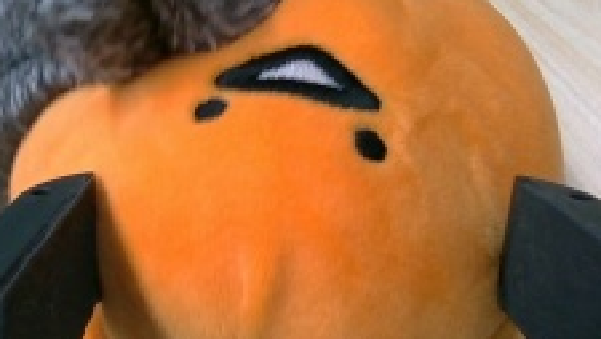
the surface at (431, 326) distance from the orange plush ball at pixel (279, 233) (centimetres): 2.7
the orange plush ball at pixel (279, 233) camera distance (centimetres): 9.0
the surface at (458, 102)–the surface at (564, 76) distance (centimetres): 12.9
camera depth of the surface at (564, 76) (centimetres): 21.0
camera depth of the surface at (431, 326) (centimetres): 8.9
